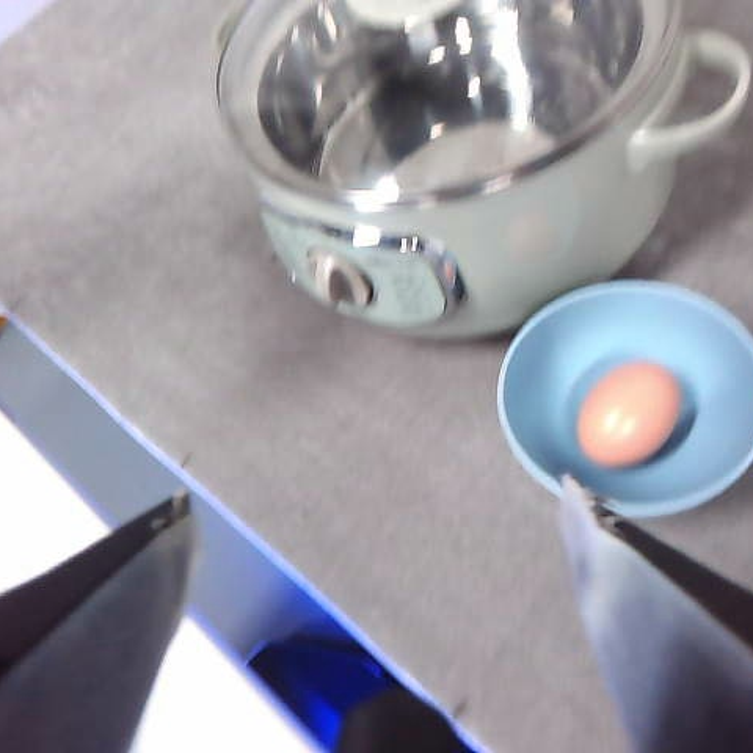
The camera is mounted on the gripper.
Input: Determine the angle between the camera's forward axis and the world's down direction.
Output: approximately 32 degrees
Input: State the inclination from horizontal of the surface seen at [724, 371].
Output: approximately 64 degrees
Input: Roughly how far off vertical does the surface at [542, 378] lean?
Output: approximately 26 degrees
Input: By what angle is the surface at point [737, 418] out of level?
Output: approximately 62 degrees
